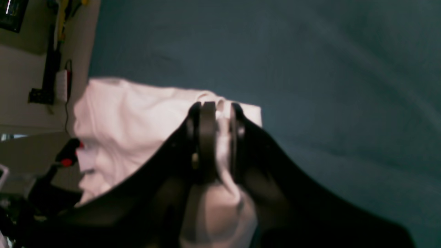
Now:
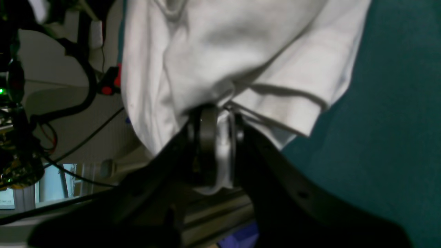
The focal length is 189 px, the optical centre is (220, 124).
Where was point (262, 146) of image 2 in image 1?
on the gripper
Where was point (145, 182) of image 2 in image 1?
on the gripper
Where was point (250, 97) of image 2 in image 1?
out of view
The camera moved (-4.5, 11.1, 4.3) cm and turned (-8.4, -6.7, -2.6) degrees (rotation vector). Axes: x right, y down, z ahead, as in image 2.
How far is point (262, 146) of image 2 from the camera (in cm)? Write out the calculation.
Same point in image 1: it moves with the camera, so can't triangulate
Estimated depth ~ 7.8 cm
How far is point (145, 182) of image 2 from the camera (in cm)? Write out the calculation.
Same point in image 1: it moves with the camera, so can't triangulate
Estimated depth ~ 6.2 cm
